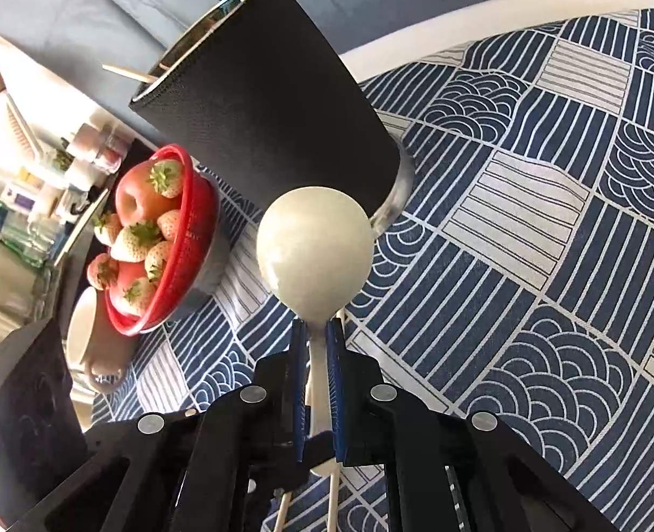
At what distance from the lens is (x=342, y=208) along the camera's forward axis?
0.362 ft

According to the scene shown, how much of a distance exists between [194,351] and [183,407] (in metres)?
0.053

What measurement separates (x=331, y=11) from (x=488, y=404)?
373mm

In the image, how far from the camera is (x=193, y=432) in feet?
0.239

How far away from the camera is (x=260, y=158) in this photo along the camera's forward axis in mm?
158

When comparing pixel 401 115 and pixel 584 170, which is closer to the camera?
pixel 584 170

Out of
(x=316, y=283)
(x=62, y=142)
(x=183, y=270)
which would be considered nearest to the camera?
(x=316, y=283)

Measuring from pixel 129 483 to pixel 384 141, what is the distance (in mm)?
211

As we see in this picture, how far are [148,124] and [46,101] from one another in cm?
21.4

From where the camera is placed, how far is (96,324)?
0.903ft

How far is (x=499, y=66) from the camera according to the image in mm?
209

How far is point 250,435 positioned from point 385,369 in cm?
12.1

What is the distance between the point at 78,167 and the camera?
16.86 inches

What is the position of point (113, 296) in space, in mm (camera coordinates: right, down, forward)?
(-190, 30, 251)

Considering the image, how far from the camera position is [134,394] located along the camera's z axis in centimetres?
29.8

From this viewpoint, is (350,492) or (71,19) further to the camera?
(71,19)

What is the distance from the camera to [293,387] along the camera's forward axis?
85 mm

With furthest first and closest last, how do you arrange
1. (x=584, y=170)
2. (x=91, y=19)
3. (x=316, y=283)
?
(x=91, y=19) > (x=584, y=170) > (x=316, y=283)

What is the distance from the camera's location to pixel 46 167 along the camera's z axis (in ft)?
1.462

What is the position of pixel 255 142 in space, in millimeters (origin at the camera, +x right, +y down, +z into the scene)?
(-34, -59, 148)

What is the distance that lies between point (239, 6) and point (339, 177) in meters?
0.107

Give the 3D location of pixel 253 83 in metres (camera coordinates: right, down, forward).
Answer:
(-0.031, -0.078, 0.124)

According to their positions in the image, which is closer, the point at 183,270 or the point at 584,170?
the point at 584,170
